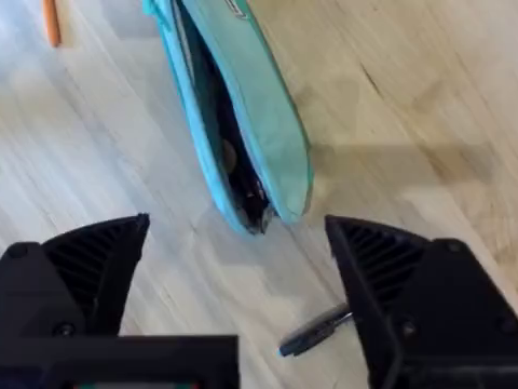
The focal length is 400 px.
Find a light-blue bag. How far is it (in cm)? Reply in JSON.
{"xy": [244, 122], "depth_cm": 27.3}
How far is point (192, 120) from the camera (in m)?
0.283
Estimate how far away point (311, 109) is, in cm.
35.3
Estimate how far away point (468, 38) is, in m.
0.322
